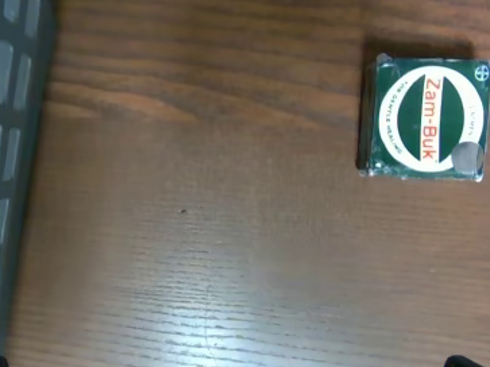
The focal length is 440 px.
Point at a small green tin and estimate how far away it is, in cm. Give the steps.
Pixel: (425, 109)
Opposite edges: (362, 112), (487, 122)
Span in pixels = √((487 − 362)² + (122 − 112)²) = 125 px
Actual span ≈ 6.5 cm
Distance = focal length × actual span ÷ span in pixels = 440 × 6.5 ÷ 125 = 22.9 cm
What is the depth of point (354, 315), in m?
0.271
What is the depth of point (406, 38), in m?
0.252
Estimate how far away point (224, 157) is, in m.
0.266
